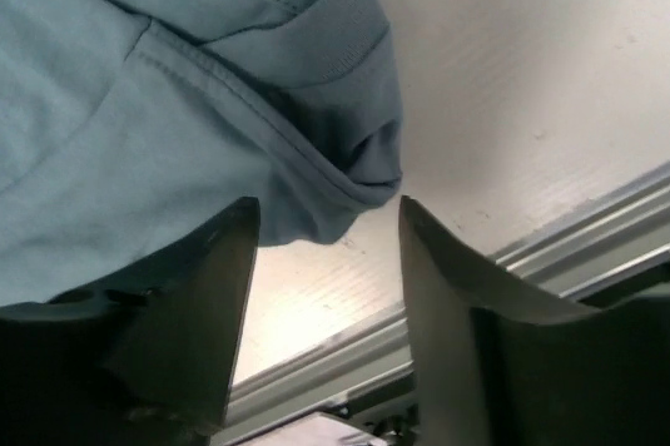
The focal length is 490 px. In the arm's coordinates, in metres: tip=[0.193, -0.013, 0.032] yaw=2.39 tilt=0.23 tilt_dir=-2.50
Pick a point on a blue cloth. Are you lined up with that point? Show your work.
Blue cloth: pixel (168, 35)
Going straight down, the gripper lands at: (327, 195)
Offset right in the picture ≈ -0.042 m
Offset up in the picture ≈ 0.049 m
Picture right, in the arm's axes = (cos(yaw), sin(yaw)) = (cos(2.39), sin(2.39)) = (-0.731, 0.683)
Picture up, in the arm's axes = (-sin(yaw), cos(yaw)) = (-0.683, -0.731)
Move = offset right * picture right + offset up * picture up = -0.042 * (-0.731, 0.683) + 0.049 * (-0.683, -0.731) = (-0.003, -0.065) m
New position = tip + move = (0.193, -0.013) + (-0.003, -0.065) = (0.190, -0.078) m
Distance to move = sqrt((-0.003)^2 + (-0.065)^2) = 0.065 m
Lined up (within 0.02 m)? 0.065 >= 0.02, so no
